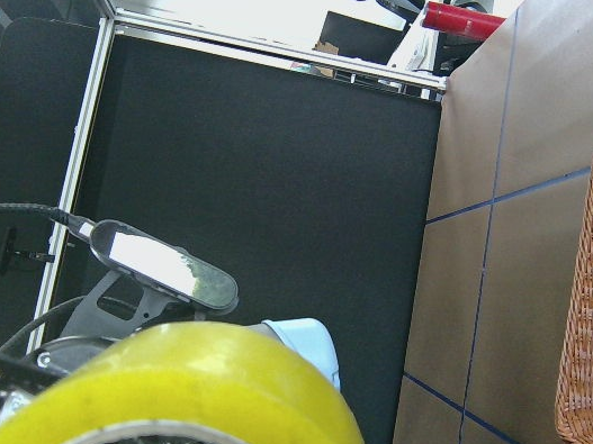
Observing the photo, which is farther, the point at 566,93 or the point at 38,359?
the point at 566,93

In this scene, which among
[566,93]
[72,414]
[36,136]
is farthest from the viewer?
[36,136]

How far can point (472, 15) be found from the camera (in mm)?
1310

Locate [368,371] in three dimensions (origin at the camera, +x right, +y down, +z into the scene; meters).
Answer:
(0.189, 0.392, 1.352)

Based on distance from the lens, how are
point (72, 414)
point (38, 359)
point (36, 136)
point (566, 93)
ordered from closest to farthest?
point (72, 414) < point (38, 359) < point (566, 93) < point (36, 136)

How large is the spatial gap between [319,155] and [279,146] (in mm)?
109

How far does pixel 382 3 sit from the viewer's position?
2.591 m

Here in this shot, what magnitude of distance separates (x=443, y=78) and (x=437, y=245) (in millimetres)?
487

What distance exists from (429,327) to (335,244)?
32.7 cm

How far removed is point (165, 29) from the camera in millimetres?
1370

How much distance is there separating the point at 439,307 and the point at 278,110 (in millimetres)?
664

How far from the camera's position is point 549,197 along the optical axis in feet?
2.614

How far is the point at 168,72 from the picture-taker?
139.4cm

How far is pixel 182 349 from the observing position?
112 millimetres

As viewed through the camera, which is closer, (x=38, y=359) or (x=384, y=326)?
(x=38, y=359)

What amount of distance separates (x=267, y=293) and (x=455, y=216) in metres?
0.514

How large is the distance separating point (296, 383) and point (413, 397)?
3.983ft

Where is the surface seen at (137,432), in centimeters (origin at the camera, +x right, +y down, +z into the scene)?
(-3.1, 4.2, 10.3)

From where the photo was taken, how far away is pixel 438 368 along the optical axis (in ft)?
3.653

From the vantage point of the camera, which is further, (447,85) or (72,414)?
(447,85)

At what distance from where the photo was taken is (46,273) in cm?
125.9

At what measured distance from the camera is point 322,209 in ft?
4.567

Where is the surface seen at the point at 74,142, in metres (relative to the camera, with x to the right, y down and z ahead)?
(-0.548, -0.197, 1.299)
